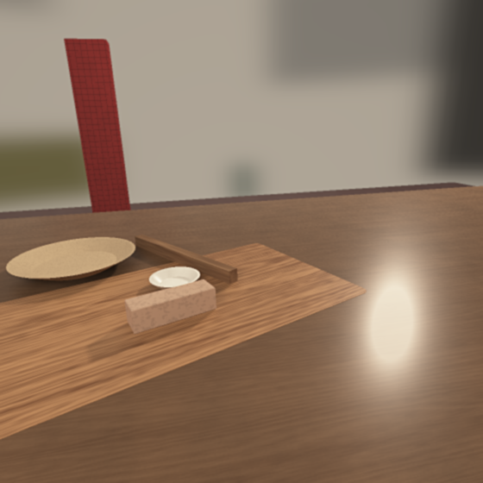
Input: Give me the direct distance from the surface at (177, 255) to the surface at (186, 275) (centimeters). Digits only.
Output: 5.9
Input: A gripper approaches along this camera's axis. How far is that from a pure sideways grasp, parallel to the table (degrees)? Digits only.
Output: 18
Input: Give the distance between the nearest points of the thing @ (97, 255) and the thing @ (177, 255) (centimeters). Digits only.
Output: 2.1
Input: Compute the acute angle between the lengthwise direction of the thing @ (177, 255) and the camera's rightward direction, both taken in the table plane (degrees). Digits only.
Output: 45
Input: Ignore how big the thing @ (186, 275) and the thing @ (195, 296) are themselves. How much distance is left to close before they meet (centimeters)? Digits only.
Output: 2.5
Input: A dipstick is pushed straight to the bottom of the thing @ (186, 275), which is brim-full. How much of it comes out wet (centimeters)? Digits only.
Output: 0.9
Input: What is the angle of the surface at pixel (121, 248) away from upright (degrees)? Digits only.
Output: 62
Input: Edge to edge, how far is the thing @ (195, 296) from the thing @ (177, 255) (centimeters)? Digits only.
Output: 4.5
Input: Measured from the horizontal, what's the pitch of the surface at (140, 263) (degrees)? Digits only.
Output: 0
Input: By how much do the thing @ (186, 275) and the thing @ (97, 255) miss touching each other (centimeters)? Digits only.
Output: 5.5
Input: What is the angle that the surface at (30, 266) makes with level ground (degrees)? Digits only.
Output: 26
